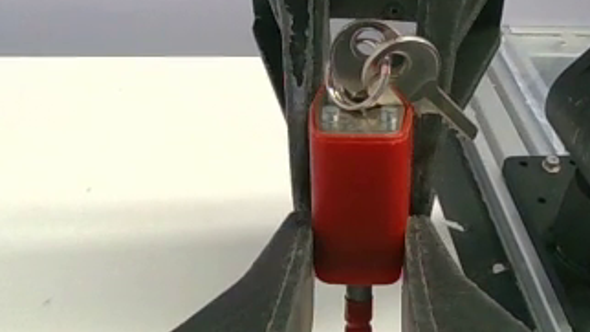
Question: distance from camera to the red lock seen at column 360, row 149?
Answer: 12 centimeters.

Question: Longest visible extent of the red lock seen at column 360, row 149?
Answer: 3 centimeters.

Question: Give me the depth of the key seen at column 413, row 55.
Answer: 13 centimeters.

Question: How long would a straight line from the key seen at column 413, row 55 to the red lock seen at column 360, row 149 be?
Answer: 2 centimeters.

